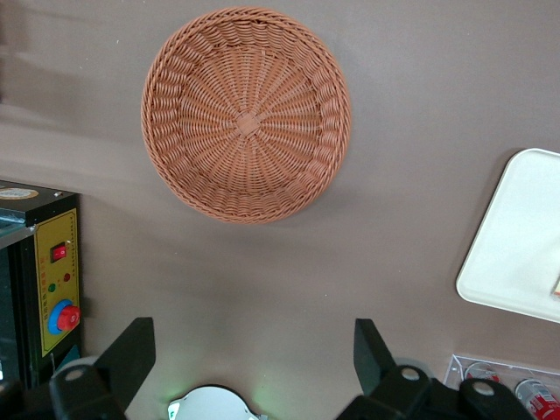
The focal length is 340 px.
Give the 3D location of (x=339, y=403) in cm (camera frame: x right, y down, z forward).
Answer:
(11.3, 37.6, 67.1)

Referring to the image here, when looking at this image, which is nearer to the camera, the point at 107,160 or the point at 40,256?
the point at 40,256

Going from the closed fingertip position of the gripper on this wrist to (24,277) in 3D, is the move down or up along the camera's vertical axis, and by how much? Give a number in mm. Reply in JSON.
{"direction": "down", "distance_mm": 37}

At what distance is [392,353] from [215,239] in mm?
388

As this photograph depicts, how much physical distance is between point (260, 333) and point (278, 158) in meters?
0.33

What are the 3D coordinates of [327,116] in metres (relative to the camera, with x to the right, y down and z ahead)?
(0.065, -0.141, 0.490)

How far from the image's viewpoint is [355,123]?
1.689 feet

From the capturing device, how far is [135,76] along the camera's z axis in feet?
1.70

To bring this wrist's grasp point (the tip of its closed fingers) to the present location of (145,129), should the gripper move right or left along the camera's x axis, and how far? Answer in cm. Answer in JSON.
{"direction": "left", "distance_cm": 18.1}

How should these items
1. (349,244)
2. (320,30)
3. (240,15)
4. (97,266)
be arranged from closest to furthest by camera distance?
(240,15), (320,30), (349,244), (97,266)

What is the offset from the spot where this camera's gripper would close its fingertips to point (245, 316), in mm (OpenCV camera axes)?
(-56, 136, 464)

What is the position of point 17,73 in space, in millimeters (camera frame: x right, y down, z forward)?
(-414, -221, 528)

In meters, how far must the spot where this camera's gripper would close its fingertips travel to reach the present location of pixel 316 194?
0.35

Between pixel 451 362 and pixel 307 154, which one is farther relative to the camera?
pixel 451 362

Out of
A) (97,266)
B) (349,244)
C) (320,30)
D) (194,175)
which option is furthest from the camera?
(97,266)

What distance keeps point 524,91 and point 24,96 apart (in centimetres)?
76.0

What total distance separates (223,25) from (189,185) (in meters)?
0.23

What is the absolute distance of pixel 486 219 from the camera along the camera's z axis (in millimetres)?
542

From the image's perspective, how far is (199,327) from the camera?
64.1cm

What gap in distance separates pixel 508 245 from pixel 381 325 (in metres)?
0.25

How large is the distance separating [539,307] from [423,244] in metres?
0.23

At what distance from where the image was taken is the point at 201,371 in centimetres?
67.2

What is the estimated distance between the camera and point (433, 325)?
0.61 metres

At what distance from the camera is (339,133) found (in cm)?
47.3

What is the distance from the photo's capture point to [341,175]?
539 millimetres

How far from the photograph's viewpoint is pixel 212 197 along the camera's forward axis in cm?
52.7
